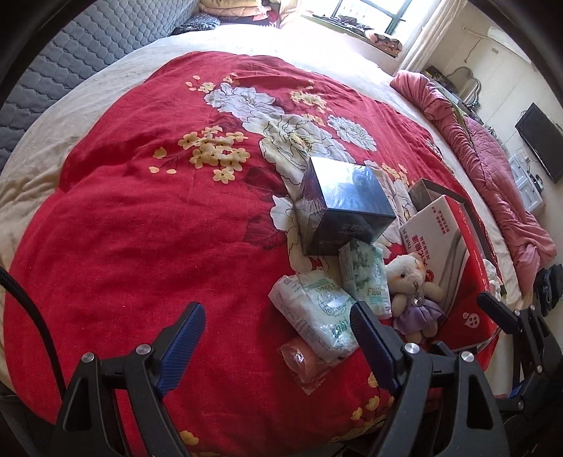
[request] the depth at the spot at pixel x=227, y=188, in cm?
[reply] Approximately 21.9 cm.
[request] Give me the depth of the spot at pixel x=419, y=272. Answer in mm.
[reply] Approximately 196 mm.
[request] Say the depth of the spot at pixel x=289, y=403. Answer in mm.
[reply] Approximately 138 mm.
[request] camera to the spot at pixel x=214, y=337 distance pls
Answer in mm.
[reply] Approximately 151 mm.
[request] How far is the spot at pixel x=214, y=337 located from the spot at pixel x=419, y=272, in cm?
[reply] Approximately 21.0 cm.
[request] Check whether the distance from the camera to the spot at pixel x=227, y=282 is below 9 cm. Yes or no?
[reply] No.
